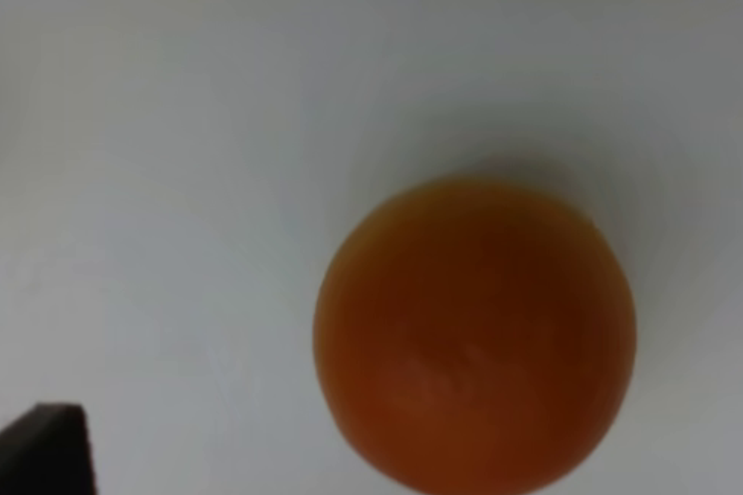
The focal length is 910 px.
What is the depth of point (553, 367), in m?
0.179
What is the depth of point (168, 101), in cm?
22.5
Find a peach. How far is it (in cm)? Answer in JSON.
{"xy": [472, 332], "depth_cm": 17.8}
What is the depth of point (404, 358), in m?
0.180
